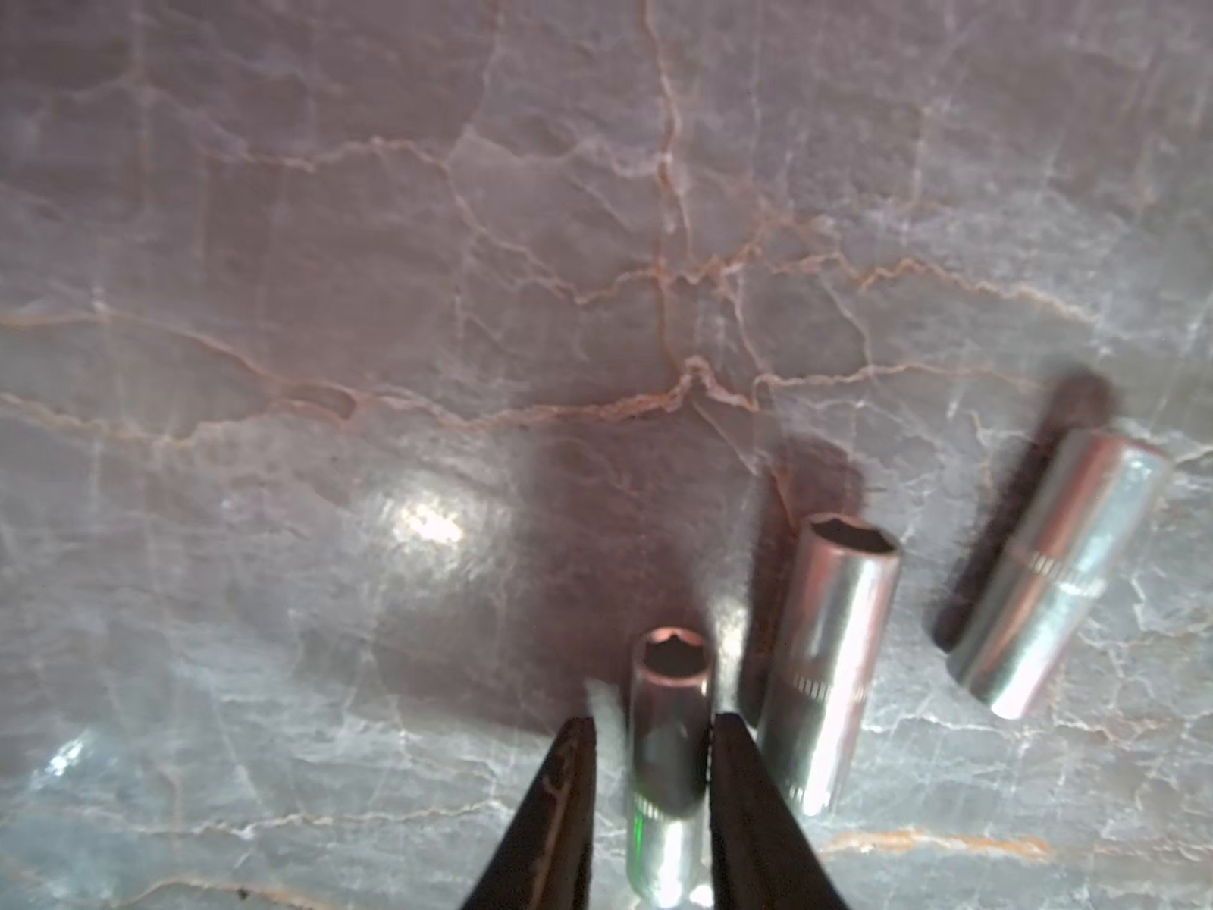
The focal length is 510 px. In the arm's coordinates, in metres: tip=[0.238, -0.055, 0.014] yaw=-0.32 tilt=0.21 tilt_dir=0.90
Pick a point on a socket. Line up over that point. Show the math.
Socket: at (671, 692)
Where the gripper would land: (652, 740)
Offset right in the image ≈ 0.003 m
Offset up in the image ≈ 0.016 m
Image right, in the arm's axes = (cos(yaw), sin(yaw)) = (cos(-0.32), sin(-0.32)) = (0.949, -0.315)
Image up, in the arm's axes = (-sin(yaw), cos(yaw)) = (0.315, 0.949)
Move = offset right × image right + offset up × image up = 0.003 × (0.949, -0.315) + 0.016 × (0.315, 0.949) = (0.008, 0.014) m
New position = tip + move = (0.238, -0.055) + (0.008, 0.014) = (0.246, -0.041) m
Distance to move = √(0.008² + 0.014²) = 0.016 m
Already lined up (within 0.02 m)? 0.016 < 0.02, so yes
